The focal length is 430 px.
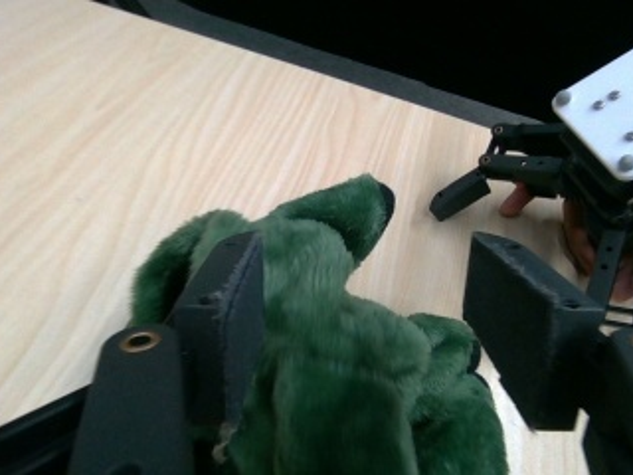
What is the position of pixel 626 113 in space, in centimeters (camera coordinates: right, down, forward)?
(13.5, -5.4, 18.1)

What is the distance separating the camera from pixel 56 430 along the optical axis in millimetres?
63

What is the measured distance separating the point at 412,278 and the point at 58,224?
21.4cm

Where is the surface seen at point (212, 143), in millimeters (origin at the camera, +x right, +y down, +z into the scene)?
(-75, -68, 313)

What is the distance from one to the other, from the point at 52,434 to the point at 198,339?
0.02m

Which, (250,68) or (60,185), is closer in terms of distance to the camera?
(60,185)

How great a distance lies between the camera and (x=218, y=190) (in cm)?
28.7

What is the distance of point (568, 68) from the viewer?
1.12m

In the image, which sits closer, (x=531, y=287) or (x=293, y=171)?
(x=531, y=287)

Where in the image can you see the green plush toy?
[345,365]

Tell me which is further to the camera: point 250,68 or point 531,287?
point 250,68

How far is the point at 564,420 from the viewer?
74 millimetres

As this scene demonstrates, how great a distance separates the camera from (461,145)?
35.7 centimetres

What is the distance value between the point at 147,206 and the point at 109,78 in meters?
0.14

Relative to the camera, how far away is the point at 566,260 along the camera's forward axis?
29.6 cm

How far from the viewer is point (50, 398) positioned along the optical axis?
19.8 cm

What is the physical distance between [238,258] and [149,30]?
0.38m

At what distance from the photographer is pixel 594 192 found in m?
0.22
